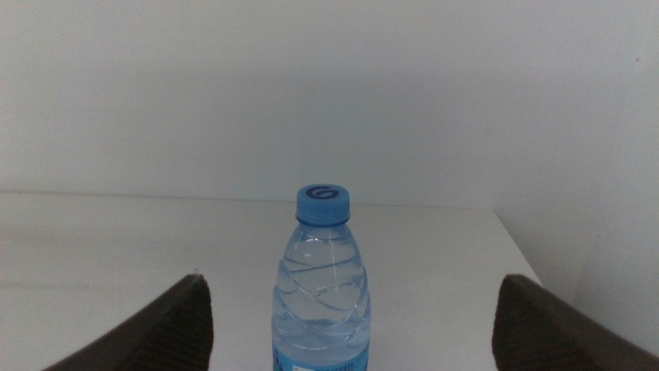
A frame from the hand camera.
the bottle side-to-side offset ... Left 1 centimetre
camera depth of the bottle ... 27 centimetres
